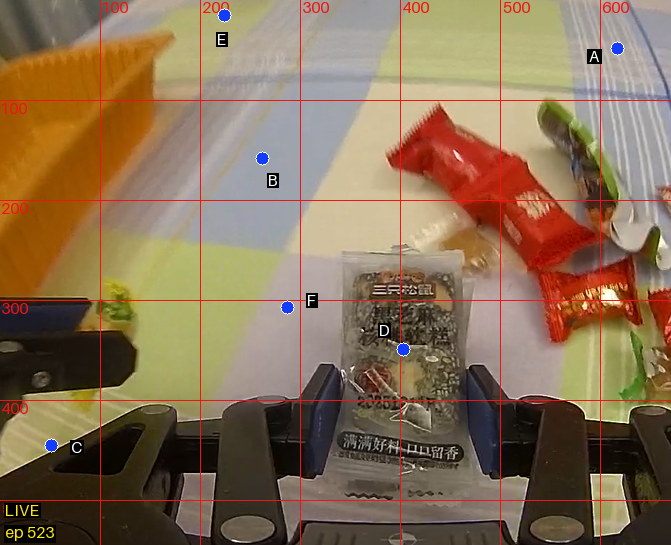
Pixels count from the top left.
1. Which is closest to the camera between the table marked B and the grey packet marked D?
the grey packet
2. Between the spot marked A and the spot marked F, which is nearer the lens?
the spot marked F
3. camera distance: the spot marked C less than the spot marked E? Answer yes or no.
yes
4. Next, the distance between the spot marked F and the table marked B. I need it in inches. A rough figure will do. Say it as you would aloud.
five inches
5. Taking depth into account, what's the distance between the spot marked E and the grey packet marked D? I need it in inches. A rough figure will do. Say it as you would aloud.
twenty inches
